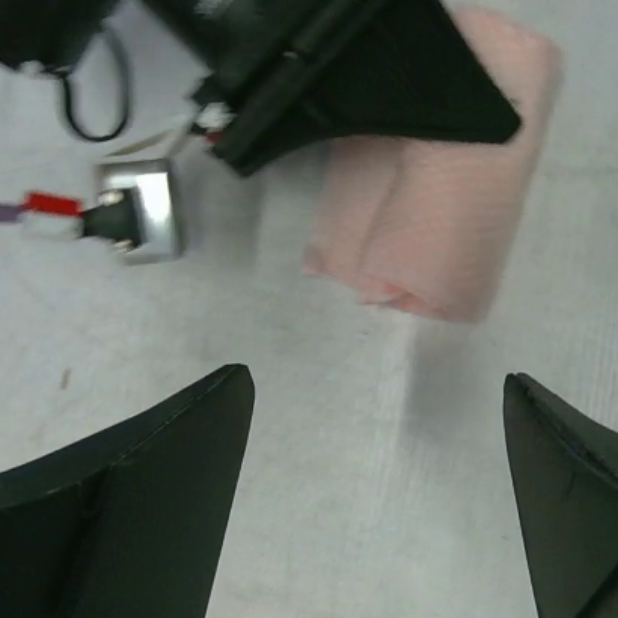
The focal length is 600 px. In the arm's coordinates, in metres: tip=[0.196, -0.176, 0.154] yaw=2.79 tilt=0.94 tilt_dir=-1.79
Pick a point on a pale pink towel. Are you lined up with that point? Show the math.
Pale pink towel: pixel (419, 217)
Going straight down, the gripper lands at: (440, 363)
Gap right in the image ≈ -0.006 m
Gap up in the image ≈ 0.066 m
Image right, in the arm's axes = (cos(yaw), sin(yaw)) = (cos(2.79), sin(2.79)) = (-0.939, 0.344)
Image up, in the arm's axes = (-sin(yaw), cos(yaw)) = (-0.344, -0.939)
Move = gap right * image right + gap up * image up = -0.006 * (-0.939, 0.344) + 0.066 * (-0.344, -0.939) = (-0.017, -0.064) m
New position = tip + move = (0.196, -0.176) + (-0.017, -0.064) = (0.179, -0.240) m
Length of the move = sqrt((-0.017)^2 + (-0.064)^2) = 0.066 m
Lined up (within 0.02 m)? 0.066 >= 0.02, so no
